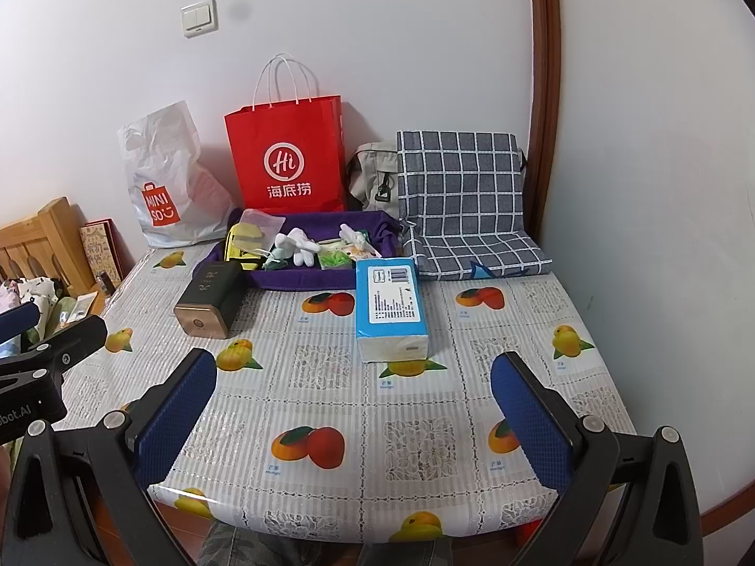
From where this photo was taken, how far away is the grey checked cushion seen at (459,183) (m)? 0.601 metres
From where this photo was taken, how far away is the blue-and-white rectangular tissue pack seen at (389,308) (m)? 0.414 metres
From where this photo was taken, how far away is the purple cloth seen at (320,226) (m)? 0.692 metres
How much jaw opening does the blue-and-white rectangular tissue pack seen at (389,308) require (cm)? 8.8 centimetres
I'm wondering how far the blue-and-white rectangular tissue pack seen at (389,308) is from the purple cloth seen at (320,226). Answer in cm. 33.2 centimetres
